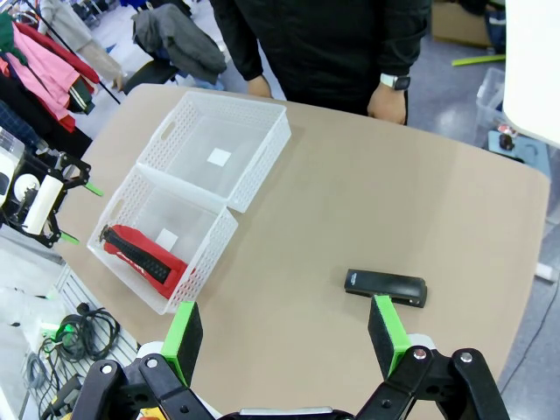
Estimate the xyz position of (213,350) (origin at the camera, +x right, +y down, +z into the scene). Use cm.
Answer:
(-11.2, 22.5, 49.6)

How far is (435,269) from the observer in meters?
0.43

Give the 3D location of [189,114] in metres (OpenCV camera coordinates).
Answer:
(-0.220, -0.247, 0.721)

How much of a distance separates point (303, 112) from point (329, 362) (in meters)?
0.48

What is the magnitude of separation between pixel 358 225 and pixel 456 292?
0.19 meters

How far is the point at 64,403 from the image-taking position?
64.4 centimetres

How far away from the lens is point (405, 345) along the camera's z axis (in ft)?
0.32

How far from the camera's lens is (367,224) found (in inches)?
19.66

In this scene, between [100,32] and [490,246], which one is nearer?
[490,246]

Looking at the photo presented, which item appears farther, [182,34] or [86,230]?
[182,34]

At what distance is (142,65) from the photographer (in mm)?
2905

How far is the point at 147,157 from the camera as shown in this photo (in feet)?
2.19

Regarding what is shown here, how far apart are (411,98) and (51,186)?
184.3 centimetres

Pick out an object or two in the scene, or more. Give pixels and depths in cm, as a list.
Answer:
- stapler (385, 287): 40.1 cm

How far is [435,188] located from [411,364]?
45.9 centimetres

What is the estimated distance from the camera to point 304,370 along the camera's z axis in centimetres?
43.6

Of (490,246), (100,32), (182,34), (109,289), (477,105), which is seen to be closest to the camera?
(490,246)

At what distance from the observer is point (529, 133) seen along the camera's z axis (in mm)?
463
